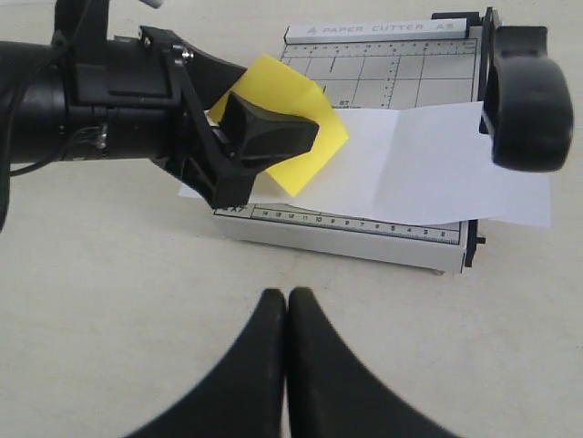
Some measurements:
How far away from the viewer does the point at (x=512, y=149) sit, in m? Digits only. 0.119
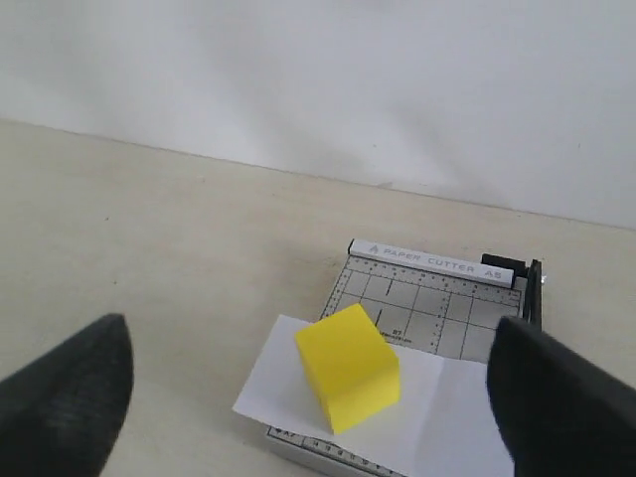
How far away from the viewer does the point at (x=531, y=215) sit, in m? Digits only. 0.587
